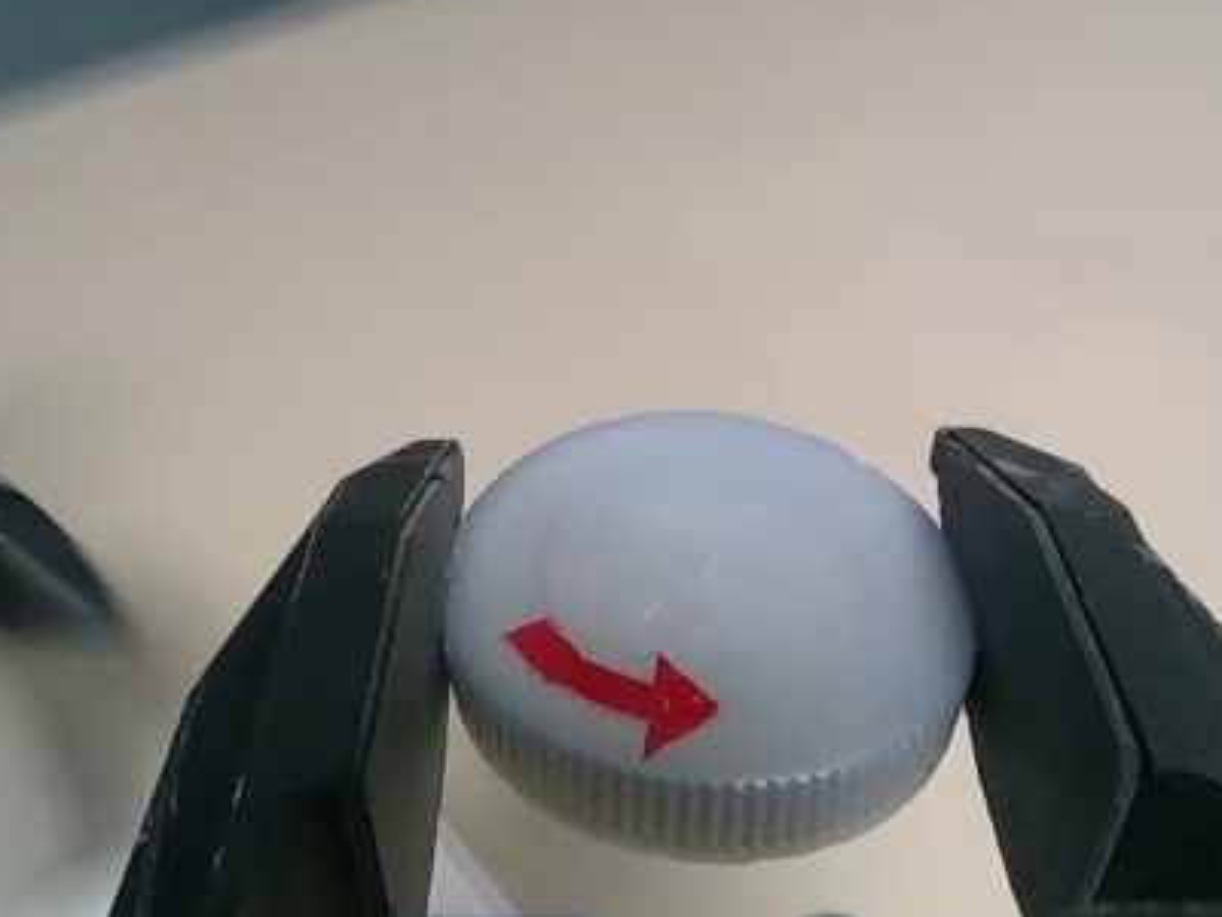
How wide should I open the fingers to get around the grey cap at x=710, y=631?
1.9 in.

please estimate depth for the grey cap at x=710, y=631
4.3 in.

